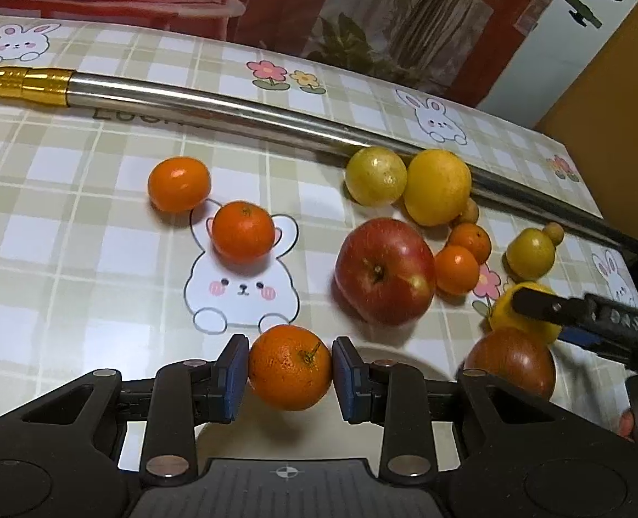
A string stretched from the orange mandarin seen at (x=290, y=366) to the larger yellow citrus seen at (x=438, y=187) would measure 8.1 inches.
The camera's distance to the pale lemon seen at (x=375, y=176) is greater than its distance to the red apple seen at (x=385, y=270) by 2.4 inches.
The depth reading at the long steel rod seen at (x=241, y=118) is 11.2 inches.
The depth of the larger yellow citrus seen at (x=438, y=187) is 11.5 inches.
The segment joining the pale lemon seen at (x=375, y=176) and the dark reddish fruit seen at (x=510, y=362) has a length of 6.1 inches.
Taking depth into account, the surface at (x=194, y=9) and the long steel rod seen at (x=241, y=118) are 12.9 inches apart.
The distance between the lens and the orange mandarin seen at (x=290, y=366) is 5.3 inches.
